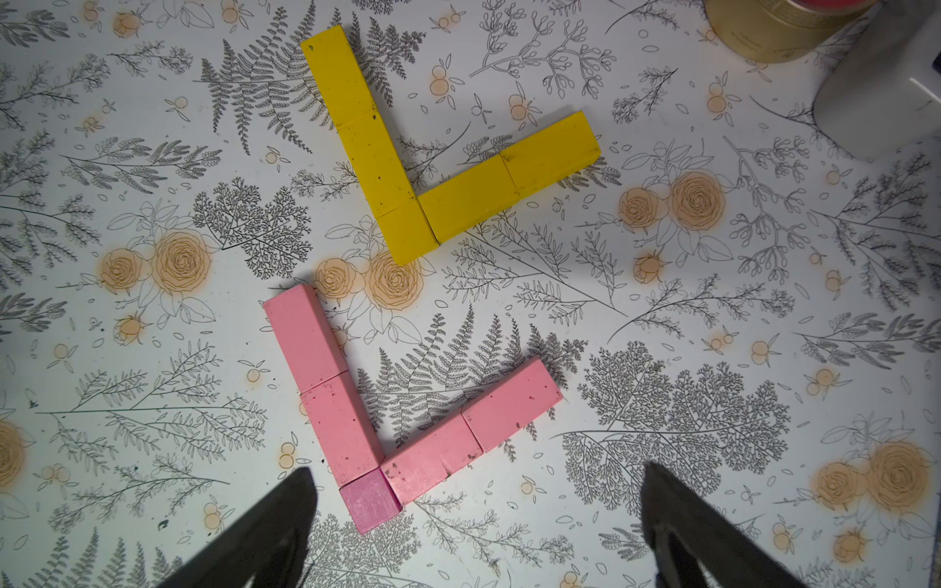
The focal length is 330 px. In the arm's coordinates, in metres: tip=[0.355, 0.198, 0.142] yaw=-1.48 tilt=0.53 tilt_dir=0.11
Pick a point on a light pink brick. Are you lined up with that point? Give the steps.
Light pink brick: pixel (311, 352)
Spot straight below the gripper: (478, 392)
Gap right in the image ≈ -0.108 m
Gap up in the image ≈ 0.024 m
Image right, in the arm's axes = (cos(yaw), sin(yaw)) = (cos(-1.48), sin(-1.48)) = (0.091, -0.996)
Image up, in the arm's axes = (-sin(yaw), cos(yaw)) = (0.996, 0.091)
Move = gap right × image right + gap up × image up = -0.108 × (0.091, -0.996) + 0.024 × (0.996, 0.091) = (0.014, 0.110) m
Target = tip + move = (0.355, 0.198) + (0.014, 0.110) = (0.369, 0.308) m
Distance to move = √(0.014² + 0.110²) = 0.111 m
Lined up (within 0.02 m)? 0.111 ≥ 0.02, so no
